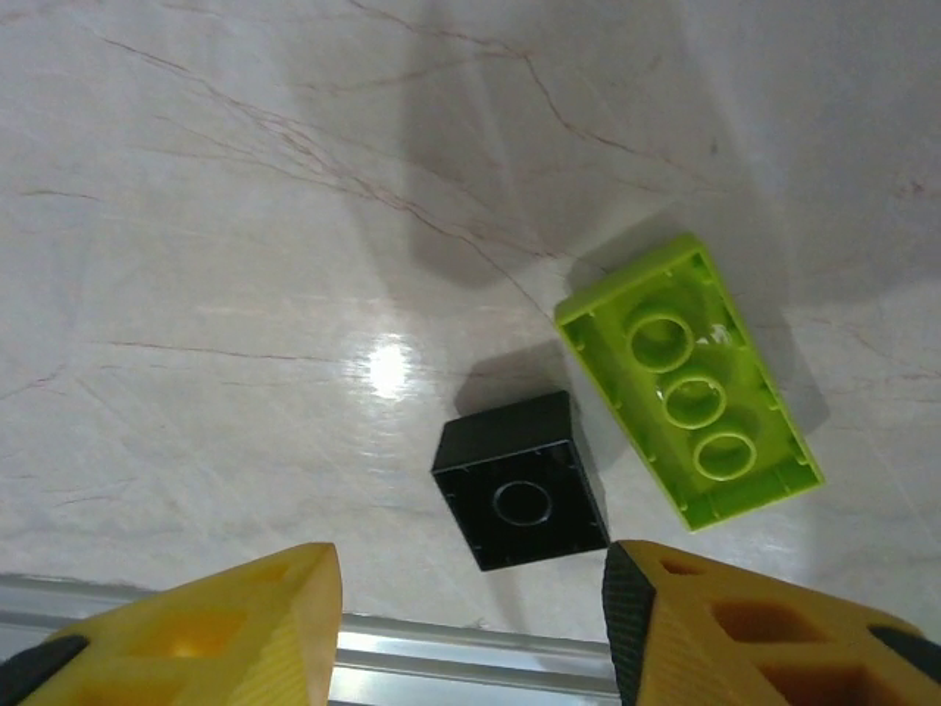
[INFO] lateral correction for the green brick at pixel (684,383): right
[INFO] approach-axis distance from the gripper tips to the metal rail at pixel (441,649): 5.7 cm
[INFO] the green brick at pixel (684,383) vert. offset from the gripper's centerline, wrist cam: 1.2 cm up
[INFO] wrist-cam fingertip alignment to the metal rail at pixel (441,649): 0.9 cm to the left / 9.6 cm down
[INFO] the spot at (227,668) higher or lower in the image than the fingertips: lower
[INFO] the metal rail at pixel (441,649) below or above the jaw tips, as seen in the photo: below
